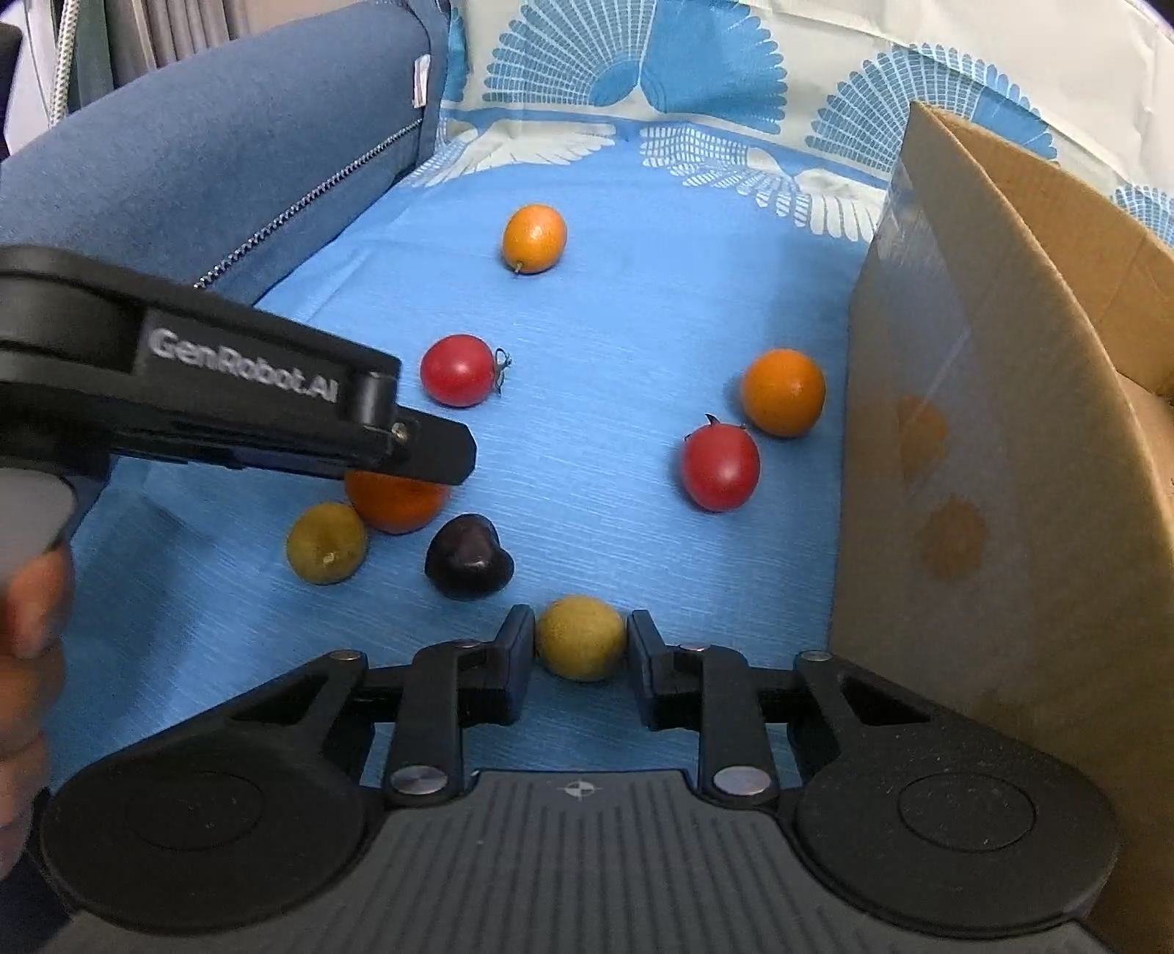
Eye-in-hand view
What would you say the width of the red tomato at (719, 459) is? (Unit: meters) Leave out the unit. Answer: 0.030
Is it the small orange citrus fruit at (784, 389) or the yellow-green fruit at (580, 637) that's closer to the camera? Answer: yellow-green fruit
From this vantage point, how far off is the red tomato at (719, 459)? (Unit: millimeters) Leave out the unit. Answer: 194
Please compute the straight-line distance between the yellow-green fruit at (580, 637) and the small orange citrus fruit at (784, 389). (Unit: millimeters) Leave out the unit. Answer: 142
